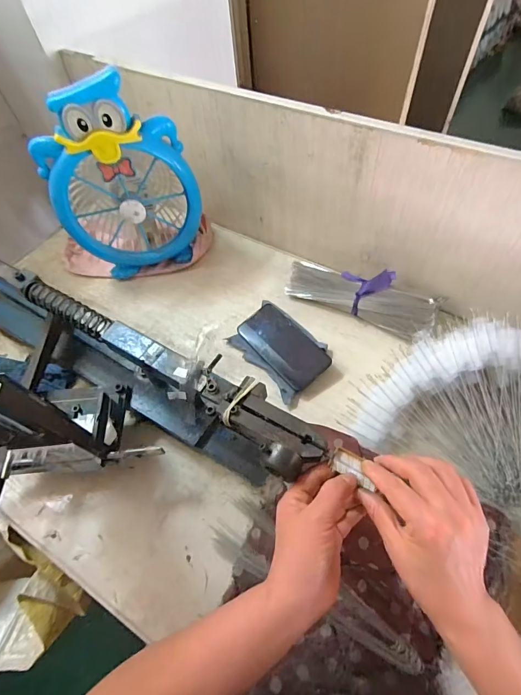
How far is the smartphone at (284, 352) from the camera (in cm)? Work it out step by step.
Opposite edges: (254, 313), (318, 376)
True size across the line of sight: about 14.8 cm
Apparent size = sqrt((318 - 254)^2 + (376 - 313)^2) = 90 px
Focal length: about 350 px
Distance from the camera = focal length * true size / apparent size = 350 * 14.8 / 90 = 57.6 cm
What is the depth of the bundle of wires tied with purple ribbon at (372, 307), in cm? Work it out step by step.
Opposite edges: (288, 280), (435, 323)
True size across the line of sight: about 25.9 cm
Apparent size = sqrt((435 - 288)^2 + (323 - 280)^2) = 153 px
Distance from the camera = focal length * true size / apparent size = 350 * 25.9 / 153 = 59.2 cm
